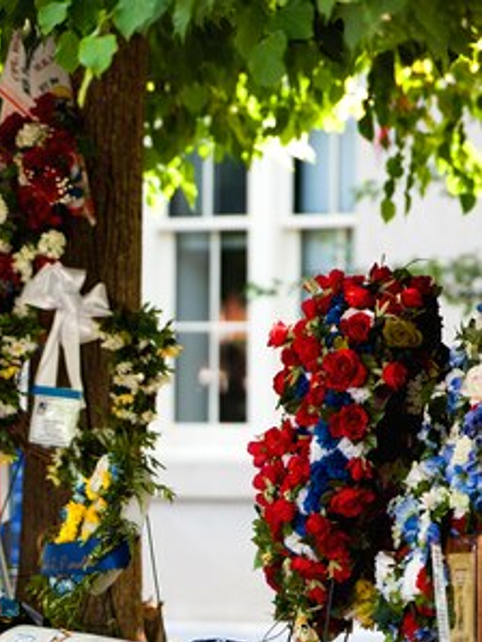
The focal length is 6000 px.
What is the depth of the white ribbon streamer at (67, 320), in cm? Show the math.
Edge pixels: (56, 263), (56, 386)
True size ≈ 36.9 cm
Size in the image = 386 - 263 = 123 px
Distance = focal length × true size / size in the image = 6000 × 36.9 / 123 = 1800.0 cm
